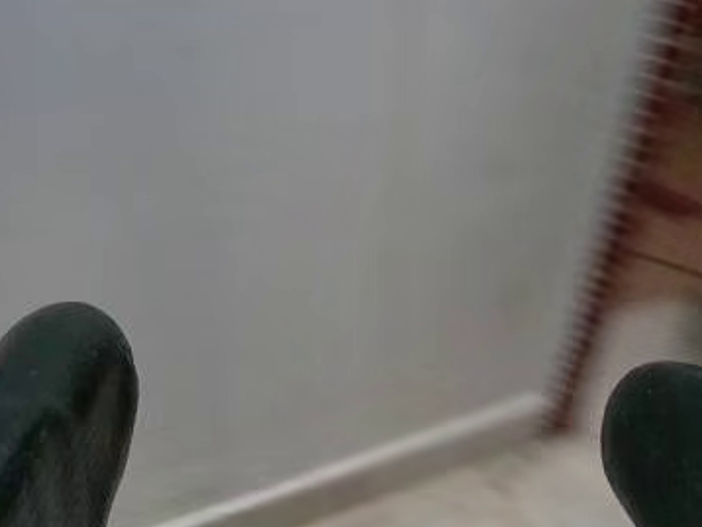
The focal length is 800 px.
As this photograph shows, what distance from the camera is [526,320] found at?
97.3 cm

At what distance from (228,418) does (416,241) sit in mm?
270

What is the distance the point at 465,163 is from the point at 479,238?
9.1 centimetres

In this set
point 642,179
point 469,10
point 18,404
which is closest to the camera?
point 18,404

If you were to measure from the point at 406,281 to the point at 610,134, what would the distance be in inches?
11.02

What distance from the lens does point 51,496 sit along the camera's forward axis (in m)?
0.07

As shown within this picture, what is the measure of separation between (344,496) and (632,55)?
60.6cm

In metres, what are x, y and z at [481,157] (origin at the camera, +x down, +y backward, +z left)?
(-0.107, -0.829, -0.131)

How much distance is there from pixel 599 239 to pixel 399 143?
1.049 ft

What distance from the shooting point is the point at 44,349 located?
86 mm

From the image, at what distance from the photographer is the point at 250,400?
2.703ft

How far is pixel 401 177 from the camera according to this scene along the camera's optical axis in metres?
0.80

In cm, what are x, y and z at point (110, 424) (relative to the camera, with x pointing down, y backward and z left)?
(1.9, -8.9, 2.8)

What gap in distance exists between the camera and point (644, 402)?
0.317ft

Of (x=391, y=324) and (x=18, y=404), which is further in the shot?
(x=391, y=324)

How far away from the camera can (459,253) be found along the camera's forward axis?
2.851 ft

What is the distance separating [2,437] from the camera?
0.219 ft

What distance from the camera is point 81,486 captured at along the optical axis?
0.259 feet

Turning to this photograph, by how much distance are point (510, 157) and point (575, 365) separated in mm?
347

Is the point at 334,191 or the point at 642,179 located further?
the point at 642,179

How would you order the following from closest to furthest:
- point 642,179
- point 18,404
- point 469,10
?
point 18,404 < point 469,10 < point 642,179

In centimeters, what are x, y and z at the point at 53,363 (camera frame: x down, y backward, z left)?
(1.1, -8.2, 3.2)

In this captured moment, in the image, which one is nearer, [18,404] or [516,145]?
[18,404]
